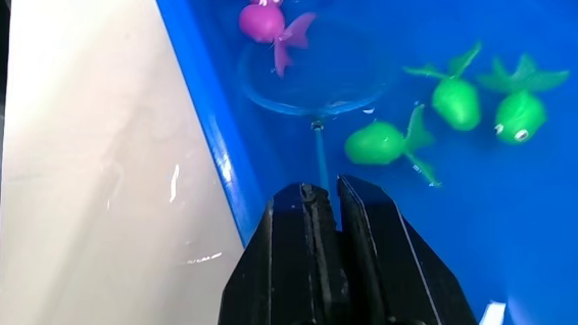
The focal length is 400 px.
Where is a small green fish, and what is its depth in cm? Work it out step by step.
Pixel: (520, 118)
Endpoints: (478, 77), (546, 111)
Span in pixels = √((546 - 478)² + (111 - 77)²) = 76 px
Physical span ≈ 3.0 cm
Depth = focal length × physical span / span in pixels = 400 × 3.0 / 76 = 15.8 cm
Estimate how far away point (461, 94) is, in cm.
15.9
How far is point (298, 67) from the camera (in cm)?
19.0
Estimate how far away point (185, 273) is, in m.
0.191
